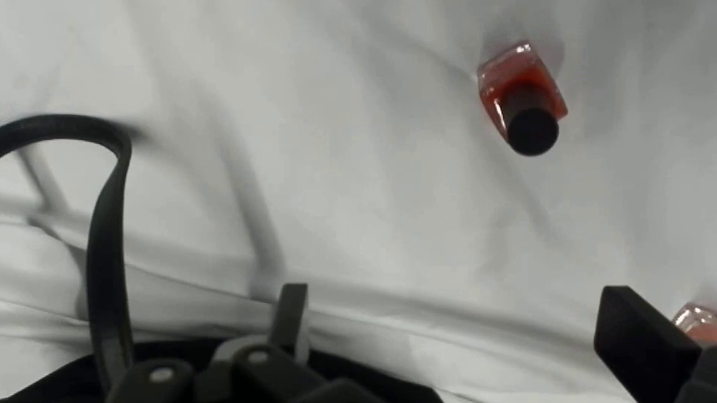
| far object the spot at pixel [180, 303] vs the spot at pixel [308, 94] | spot at pixel [180, 303] |
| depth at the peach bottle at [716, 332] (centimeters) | 28 |
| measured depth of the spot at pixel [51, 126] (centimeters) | 31 |
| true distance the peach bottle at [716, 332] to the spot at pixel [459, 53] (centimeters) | 19 |
